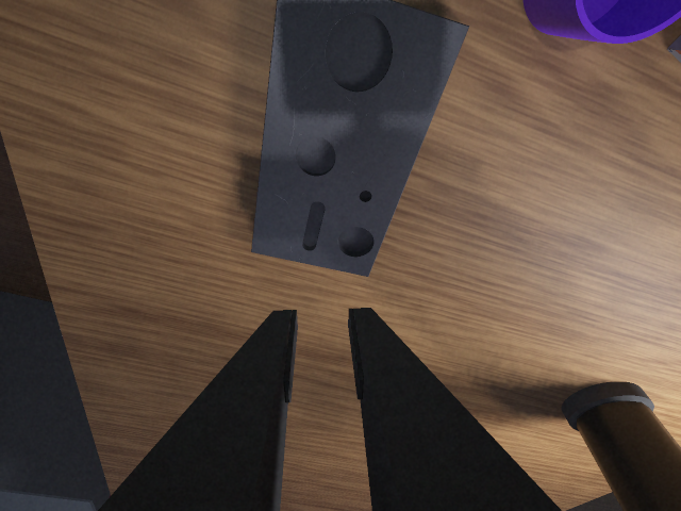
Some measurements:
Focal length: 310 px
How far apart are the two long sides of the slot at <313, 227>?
1.1 cm
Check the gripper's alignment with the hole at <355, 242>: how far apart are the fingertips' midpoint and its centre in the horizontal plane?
6.7 cm
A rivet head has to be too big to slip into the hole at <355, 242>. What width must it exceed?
2.8 cm
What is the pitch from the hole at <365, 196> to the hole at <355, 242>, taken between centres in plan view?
3.9 cm
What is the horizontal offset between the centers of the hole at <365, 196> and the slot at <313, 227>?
4.6 cm
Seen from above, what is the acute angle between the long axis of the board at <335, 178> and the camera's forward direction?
12°
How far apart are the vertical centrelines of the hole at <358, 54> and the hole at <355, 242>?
12.3 cm
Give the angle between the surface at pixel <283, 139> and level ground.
0°
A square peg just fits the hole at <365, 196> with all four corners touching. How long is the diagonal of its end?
0.9 cm
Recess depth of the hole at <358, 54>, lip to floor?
0.3 cm
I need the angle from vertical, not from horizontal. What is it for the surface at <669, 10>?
2°
